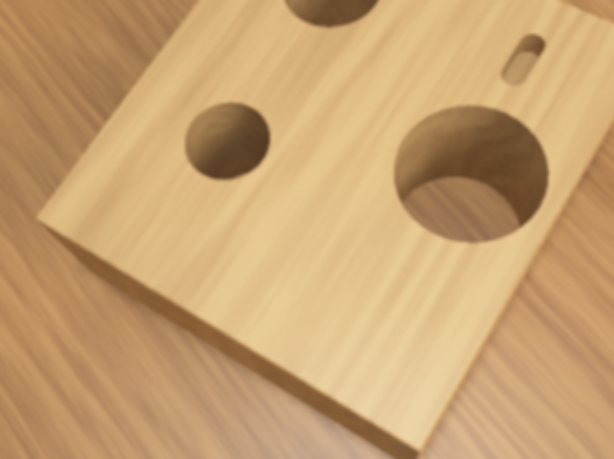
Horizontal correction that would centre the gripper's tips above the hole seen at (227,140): 0.126 meters
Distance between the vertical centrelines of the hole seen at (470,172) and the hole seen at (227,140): 0.076 meters
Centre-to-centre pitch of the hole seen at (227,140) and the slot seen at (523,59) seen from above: 0.096 meters
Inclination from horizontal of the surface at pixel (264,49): 0 deg
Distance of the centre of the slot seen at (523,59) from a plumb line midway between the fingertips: 0.170 meters
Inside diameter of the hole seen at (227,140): 0.028 meters
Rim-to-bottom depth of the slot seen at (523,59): 0.010 meters
